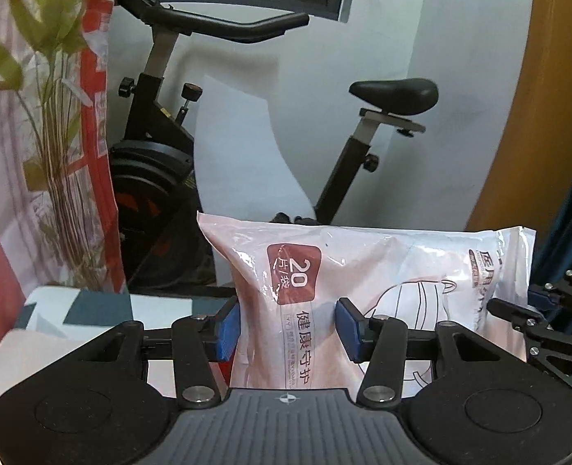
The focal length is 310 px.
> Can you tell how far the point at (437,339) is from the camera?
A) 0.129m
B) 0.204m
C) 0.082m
C)
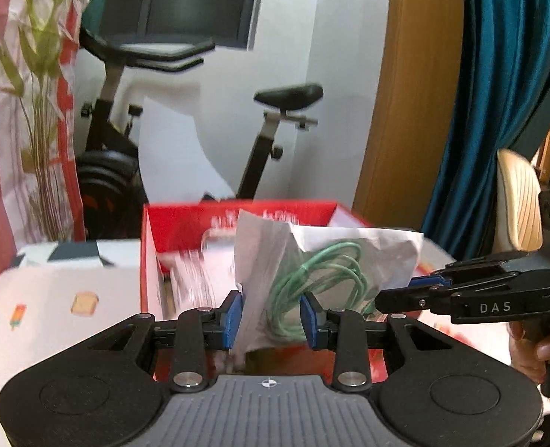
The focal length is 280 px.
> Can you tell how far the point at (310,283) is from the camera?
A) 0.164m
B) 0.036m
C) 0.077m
A)
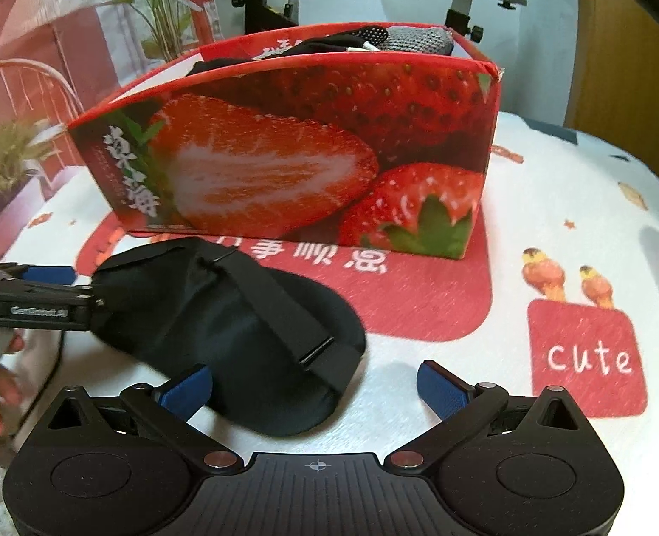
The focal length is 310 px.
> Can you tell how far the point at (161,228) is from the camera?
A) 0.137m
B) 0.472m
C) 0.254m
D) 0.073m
C)
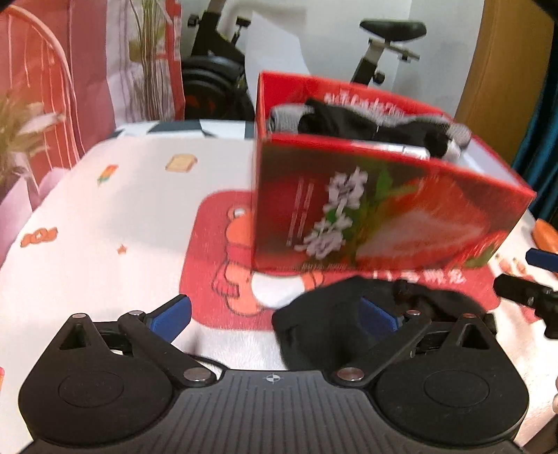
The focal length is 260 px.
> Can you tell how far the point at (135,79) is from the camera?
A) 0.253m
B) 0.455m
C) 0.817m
B)
